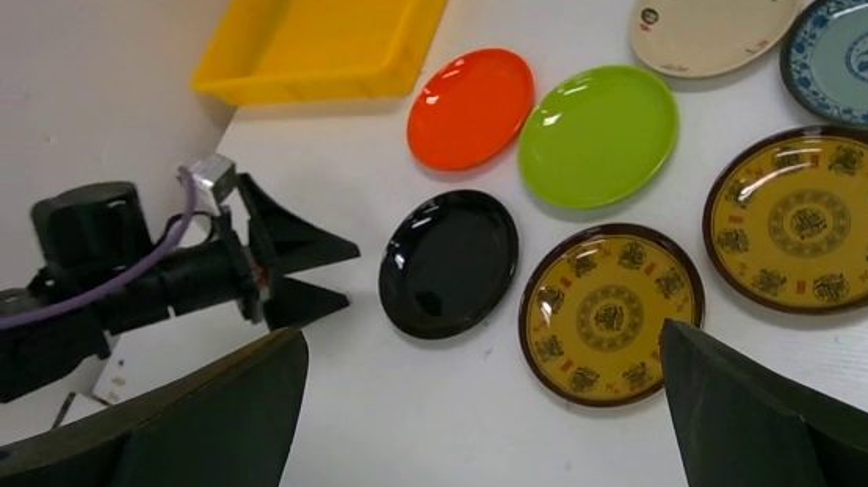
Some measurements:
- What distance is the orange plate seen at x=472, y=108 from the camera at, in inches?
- 25.9in.
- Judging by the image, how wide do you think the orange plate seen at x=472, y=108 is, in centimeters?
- 14.8cm.
